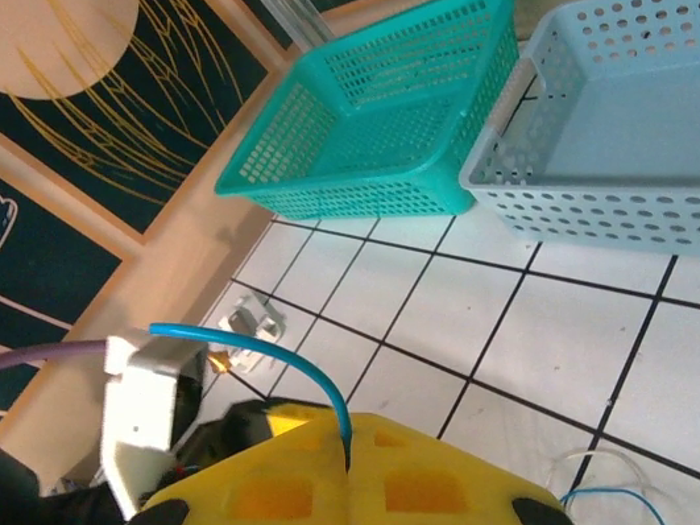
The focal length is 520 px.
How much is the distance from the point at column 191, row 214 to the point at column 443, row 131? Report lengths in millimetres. 444 mm
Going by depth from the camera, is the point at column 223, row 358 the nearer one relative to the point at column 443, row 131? No
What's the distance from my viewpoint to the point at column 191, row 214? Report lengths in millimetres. 744 mm
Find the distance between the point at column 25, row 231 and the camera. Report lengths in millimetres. 616 mm
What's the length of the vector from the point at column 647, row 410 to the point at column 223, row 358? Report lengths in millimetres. 421 mm
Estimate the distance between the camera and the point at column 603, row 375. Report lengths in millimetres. 346 mm
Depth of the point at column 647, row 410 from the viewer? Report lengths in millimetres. 318 mm
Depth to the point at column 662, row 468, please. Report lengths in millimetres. 298 mm
